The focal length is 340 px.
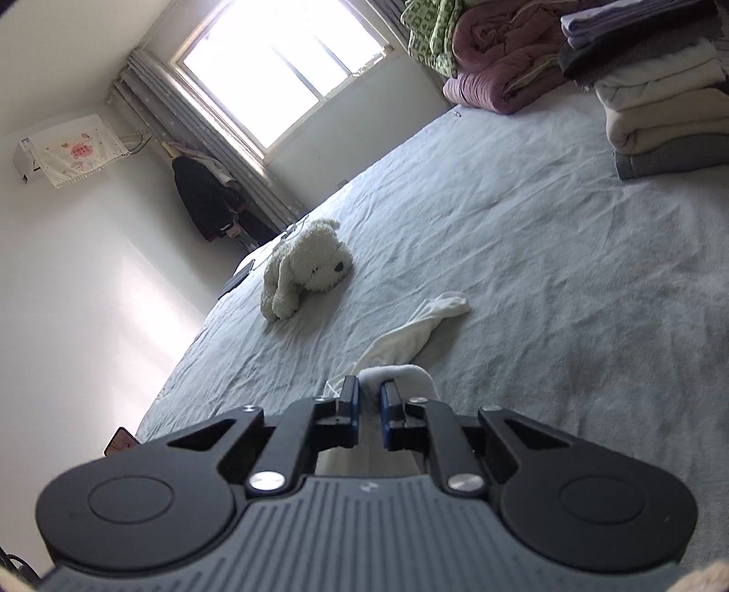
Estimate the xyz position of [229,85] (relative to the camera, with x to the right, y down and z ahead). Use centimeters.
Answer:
(-113.1, -179.0, 222.1)

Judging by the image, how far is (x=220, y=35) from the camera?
194.6 cm

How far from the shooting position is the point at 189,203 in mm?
2322

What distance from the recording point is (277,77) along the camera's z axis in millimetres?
2188

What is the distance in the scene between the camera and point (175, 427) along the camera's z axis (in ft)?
2.350

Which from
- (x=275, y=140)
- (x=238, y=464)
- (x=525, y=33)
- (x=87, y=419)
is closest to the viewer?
(x=238, y=464)

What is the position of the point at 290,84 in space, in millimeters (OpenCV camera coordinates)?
(-601, -1717, 2228)

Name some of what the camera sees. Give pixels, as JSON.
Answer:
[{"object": "white garment", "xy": [401, 376]}, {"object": "phone", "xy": [121, 442]}, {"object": "window", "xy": [278, 59]}]

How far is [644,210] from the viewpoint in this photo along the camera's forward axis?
239 millimetres

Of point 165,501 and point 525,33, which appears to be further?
point 525,33

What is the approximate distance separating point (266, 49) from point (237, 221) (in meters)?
1.448

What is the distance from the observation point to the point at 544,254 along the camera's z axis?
31.2 cm

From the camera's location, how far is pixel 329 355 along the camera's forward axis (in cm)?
46.6

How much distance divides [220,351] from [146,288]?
56.38 inches

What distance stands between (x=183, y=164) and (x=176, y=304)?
3.795 ft

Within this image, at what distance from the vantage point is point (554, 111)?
21.48 inches

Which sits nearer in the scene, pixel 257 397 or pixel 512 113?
pixel 257 397

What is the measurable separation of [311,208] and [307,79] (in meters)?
1.079
